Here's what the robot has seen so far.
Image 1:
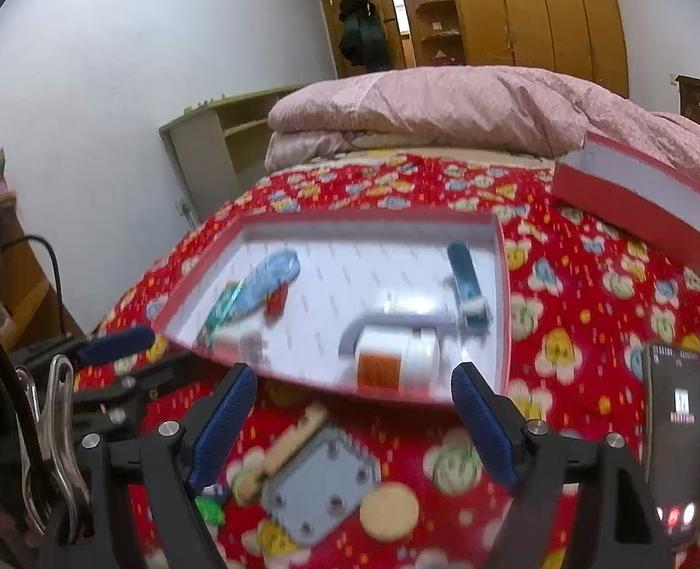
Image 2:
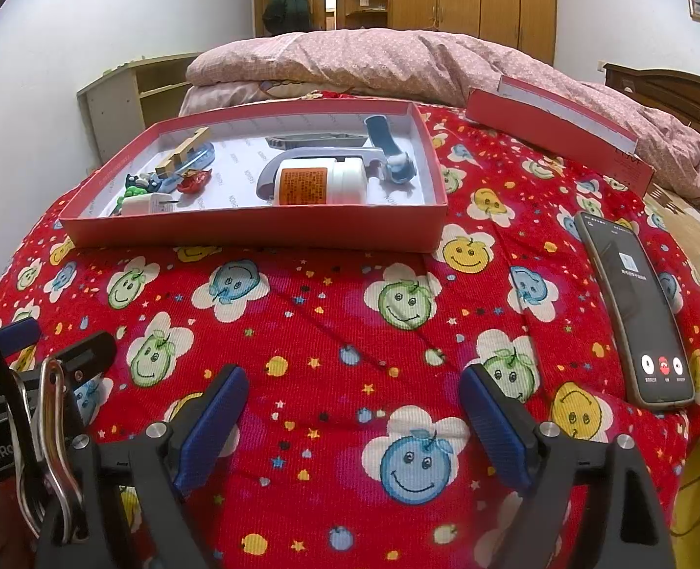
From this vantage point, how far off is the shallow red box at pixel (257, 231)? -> 151 mm
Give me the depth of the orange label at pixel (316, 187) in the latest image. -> 139 mm
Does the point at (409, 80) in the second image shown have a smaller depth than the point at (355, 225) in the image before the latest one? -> no
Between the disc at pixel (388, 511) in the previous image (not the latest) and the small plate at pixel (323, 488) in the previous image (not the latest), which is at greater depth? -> the small plate
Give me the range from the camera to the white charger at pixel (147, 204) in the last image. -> 151 mm
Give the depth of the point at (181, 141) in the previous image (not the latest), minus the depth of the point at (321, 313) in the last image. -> 1092 mm
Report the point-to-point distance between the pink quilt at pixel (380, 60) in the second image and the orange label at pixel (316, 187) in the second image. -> 681 mm
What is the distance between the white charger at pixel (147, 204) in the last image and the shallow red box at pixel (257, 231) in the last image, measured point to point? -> 80 mm
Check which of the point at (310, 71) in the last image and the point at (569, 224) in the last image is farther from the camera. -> the point at (310, 71) in the last image
